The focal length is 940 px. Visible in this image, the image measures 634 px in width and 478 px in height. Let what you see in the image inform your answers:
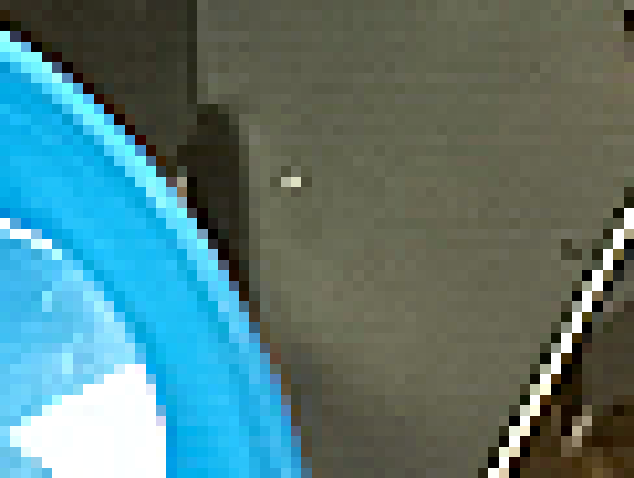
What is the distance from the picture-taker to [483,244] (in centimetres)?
48.0

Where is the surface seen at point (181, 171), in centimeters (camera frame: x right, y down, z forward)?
(-7.6, -3.8, 53.1)

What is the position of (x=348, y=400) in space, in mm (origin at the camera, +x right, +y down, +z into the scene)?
(13, 78, 484)

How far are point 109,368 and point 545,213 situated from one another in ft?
1.107

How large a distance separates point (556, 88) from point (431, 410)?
0.550 feet

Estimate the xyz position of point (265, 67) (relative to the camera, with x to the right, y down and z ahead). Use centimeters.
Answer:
(-2.9, -9.5, 52.2)

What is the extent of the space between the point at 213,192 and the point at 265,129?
0.149 ft

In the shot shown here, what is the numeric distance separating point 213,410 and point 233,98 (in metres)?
0.403

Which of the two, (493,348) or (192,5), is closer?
(493,348)

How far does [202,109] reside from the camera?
54.3 centimetres

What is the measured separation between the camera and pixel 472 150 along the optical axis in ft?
1.605

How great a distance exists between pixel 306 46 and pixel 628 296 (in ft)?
0.650

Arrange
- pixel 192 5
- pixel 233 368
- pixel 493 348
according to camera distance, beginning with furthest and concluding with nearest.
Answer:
pixel 192 5 > pixel 493 348 > pixel 233 368

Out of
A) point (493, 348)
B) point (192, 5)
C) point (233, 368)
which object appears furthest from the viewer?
point (192, 5)

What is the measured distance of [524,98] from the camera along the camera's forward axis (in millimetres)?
489

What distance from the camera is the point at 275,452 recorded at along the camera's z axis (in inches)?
4.80

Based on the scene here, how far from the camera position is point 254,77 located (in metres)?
0.525

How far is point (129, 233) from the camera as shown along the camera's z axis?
14.7 cm

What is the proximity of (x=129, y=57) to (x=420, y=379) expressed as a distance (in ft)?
0.840

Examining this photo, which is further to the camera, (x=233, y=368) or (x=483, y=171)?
(x=483, y=171)

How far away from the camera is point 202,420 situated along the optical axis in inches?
6.00

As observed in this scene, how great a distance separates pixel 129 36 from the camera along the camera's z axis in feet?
1.871

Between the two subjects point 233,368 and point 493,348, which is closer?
point 233,368
